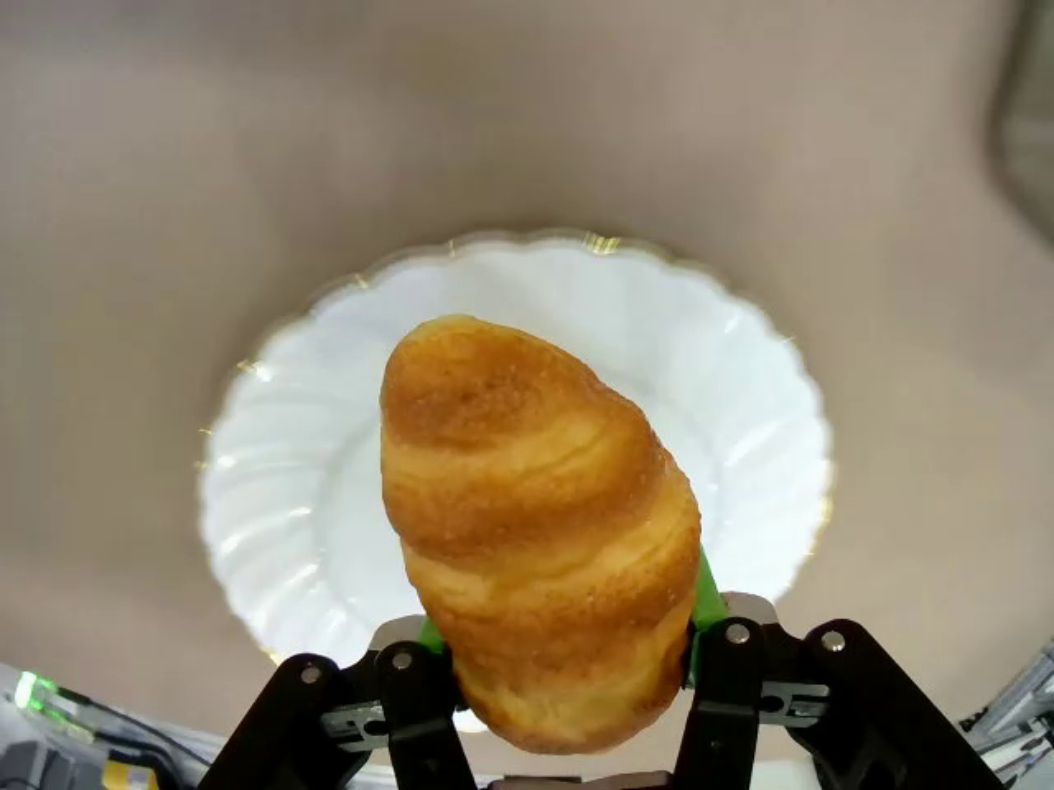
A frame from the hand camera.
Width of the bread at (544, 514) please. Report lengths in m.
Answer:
My estimate is 0.050 metres.
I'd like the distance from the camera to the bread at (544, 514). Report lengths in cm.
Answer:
The camera is 8.7 centimetres from the bread at (544, 514).
